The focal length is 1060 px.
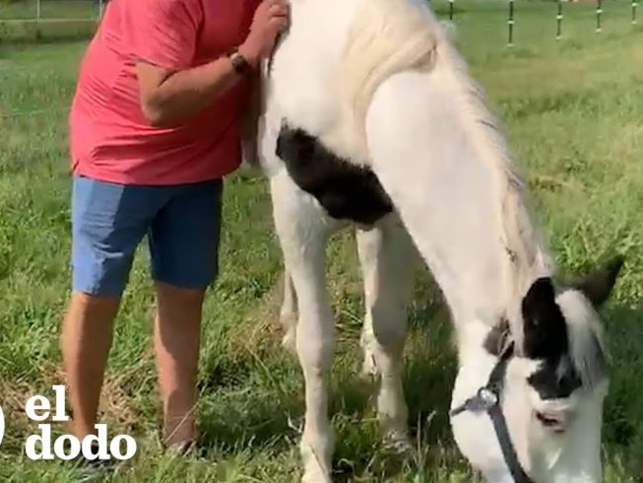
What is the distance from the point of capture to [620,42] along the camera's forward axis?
10.3 metres

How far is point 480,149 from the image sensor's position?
208 centimetres

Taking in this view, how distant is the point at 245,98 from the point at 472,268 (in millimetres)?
1035

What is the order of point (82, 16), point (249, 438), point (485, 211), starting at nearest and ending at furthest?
point (485, 211) → point (249, 438) → point (82, 16)

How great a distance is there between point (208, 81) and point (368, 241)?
771 mm

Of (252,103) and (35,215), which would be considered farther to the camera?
(35,215)

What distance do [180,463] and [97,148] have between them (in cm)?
78

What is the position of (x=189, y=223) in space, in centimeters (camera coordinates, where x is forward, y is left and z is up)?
(269, 33, 5)

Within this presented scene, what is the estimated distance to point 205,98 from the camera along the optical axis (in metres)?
2.42

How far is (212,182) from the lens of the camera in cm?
271

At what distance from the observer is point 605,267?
84.4 inches

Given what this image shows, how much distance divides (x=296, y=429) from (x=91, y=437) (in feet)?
1.81

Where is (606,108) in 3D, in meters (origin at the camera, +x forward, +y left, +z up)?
(7.51, -2.01, 0.94)

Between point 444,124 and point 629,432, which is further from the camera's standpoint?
point 629,432

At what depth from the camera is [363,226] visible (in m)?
2.59

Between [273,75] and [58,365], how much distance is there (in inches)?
42.5

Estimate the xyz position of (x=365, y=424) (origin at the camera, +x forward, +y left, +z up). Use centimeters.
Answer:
(291, -12, -50)

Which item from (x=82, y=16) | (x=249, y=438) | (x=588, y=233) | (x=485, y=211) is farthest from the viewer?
(x=82, y=16)

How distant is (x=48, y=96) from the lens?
7.44 meters

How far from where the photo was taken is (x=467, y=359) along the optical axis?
2.05 metres

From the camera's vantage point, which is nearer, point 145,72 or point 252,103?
point 145,72

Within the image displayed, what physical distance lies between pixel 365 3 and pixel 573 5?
985 centimetres

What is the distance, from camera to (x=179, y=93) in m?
2.39
